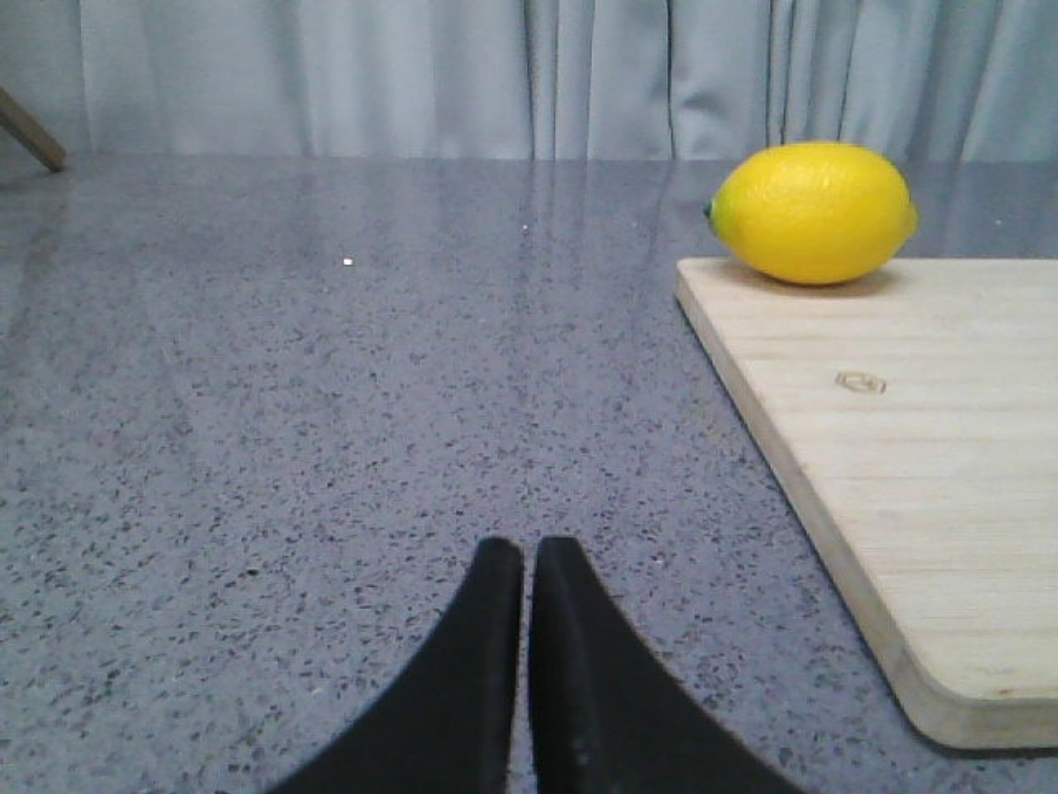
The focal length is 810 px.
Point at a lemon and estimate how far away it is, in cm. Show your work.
Position in the image: (817, 210)
Opposite edges: (811, 143), (811, 283)
Size in pixels = 283 - 143 = 140 px
Physical size ~ 6.2 cm
Depth = focal length * physical size / size in pixels = 810 * 6.2 / 140 = 35.9 cm
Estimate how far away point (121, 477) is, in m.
0.27
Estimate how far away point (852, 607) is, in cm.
21.0
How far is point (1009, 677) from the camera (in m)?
0.17
